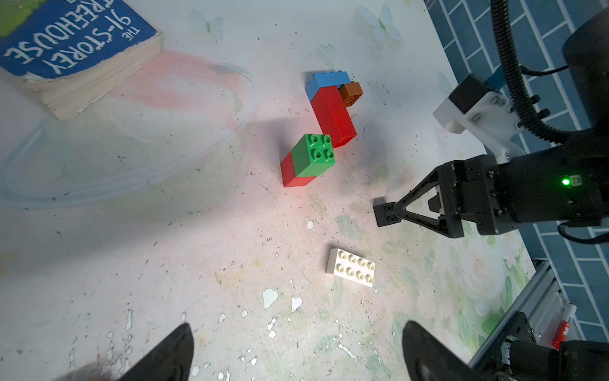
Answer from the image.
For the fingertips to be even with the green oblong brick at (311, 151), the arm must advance 16 centimeters.
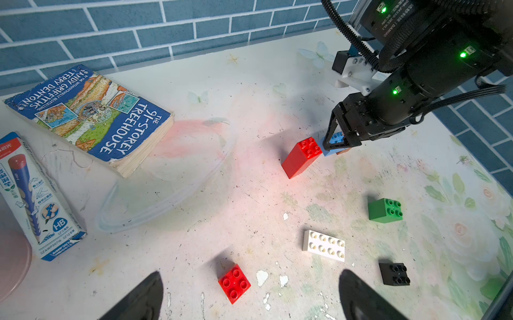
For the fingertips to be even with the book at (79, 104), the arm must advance 25 centimeters.
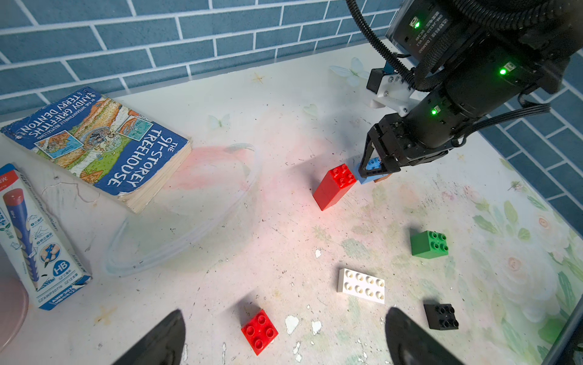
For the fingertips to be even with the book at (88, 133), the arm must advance 25 centimeters.
